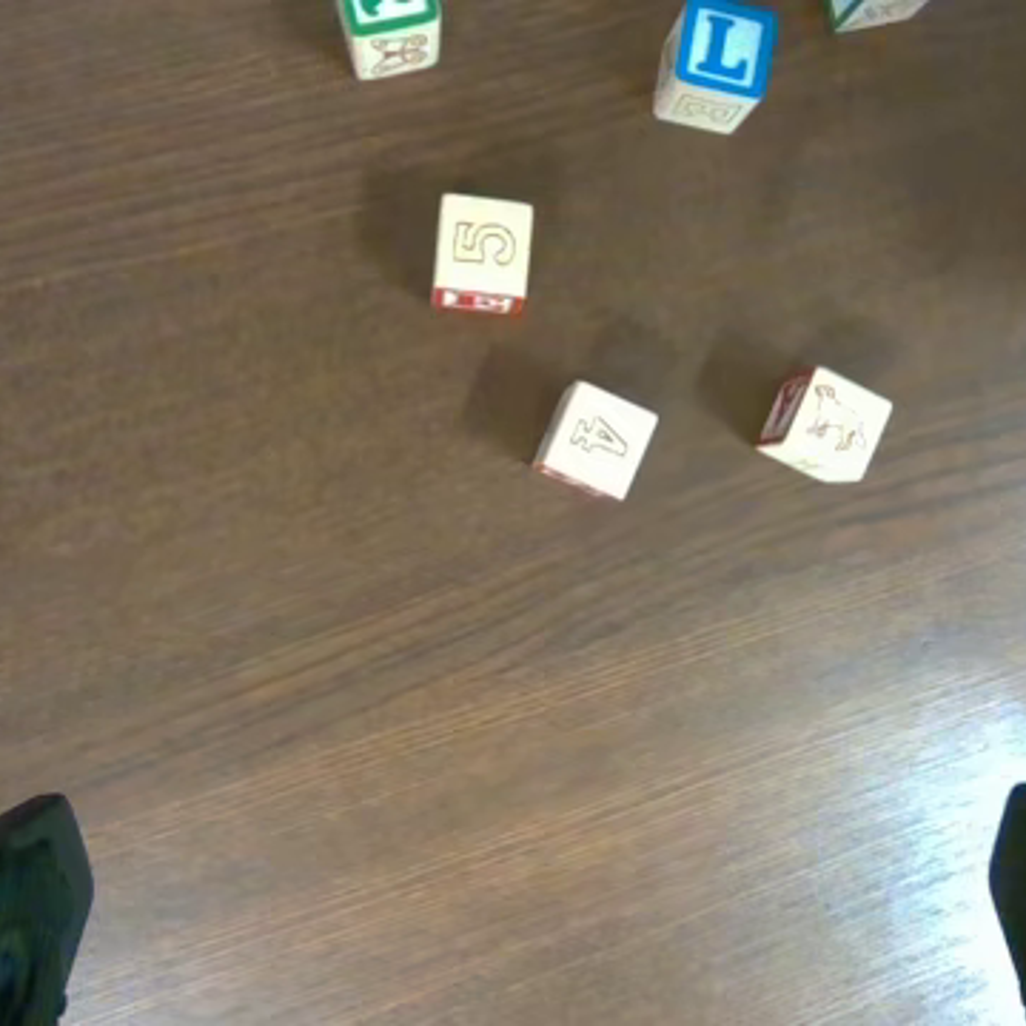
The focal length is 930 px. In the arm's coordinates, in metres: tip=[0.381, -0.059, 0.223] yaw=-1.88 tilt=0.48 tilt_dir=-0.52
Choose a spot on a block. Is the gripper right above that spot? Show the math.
Block: at (597, 437)
Going straight down, the gripper lands at: (470, 618)
Error right in the image ~ 0.039 m
Error up in the image ~ 0.062 m
Image right, in the arm's axes = (cos(yaw), sin(yaw)) = (cos(-1.88), sin(-1.88)) = (-0.304, -0.953)
Image up, in the arm's axes = (-sin(yaw), cos(yaw)) = (0.953, -0.304)
Move = error right * image right + error up * image up = 0.039 * (-0.304, -0.953) + 0.062 * (0.953, -0.304) = (0.047, -0.056) m
New position = tip + move = (0.381, -0.059) + (0.047, -0.056) = (0.428, -0.115) m
Distance to move = sqrt(0.047**2 + (-0.056)**2) = 0.073 m
Lined up (within 0.02 m)? 0.073 >= 0.02, so no
